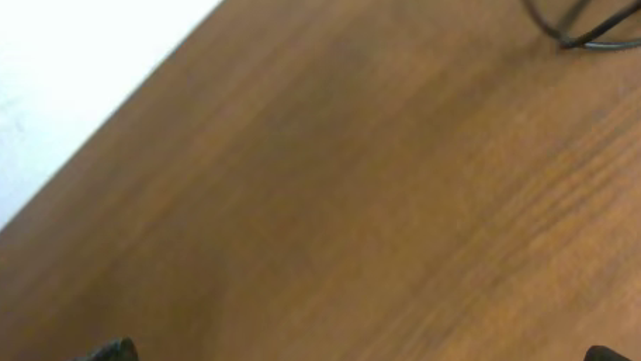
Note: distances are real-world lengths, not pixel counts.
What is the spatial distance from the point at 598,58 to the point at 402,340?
270 millimetres

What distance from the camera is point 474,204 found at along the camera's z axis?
0.351 metres

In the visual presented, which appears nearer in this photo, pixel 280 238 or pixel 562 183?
pixel 562 183

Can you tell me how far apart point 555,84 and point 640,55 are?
0.209 feet

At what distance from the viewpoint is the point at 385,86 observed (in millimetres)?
416

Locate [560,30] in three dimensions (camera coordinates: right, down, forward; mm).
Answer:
(197, -124, 362)

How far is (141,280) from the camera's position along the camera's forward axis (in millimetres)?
471

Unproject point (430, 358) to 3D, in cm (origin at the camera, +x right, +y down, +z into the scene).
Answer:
(8.3, 13.5, 33.1)

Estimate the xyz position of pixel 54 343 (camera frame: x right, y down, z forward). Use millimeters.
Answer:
(-277, 171, 496)

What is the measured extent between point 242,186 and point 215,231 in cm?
5.0

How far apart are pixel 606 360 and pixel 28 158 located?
23.41 inches

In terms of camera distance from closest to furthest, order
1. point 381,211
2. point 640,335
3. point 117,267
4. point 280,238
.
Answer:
1. point 640,335
2. point 381,211
3. point 280,238
4. point 117,267

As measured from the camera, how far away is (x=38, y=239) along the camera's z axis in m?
0.552

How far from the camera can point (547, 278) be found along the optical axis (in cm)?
31.3

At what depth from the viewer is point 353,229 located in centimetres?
38.9

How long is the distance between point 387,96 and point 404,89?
1.6 centimetres

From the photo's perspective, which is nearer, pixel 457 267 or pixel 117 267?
pixel 457 267

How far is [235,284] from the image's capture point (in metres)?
0.423

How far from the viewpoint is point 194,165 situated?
48.5cm

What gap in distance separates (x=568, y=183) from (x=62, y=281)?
514mm

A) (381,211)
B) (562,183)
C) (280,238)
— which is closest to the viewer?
(562,183)

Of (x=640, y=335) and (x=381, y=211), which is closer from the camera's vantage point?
(x=640, y=335)

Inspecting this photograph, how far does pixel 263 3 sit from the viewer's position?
50.9 cm
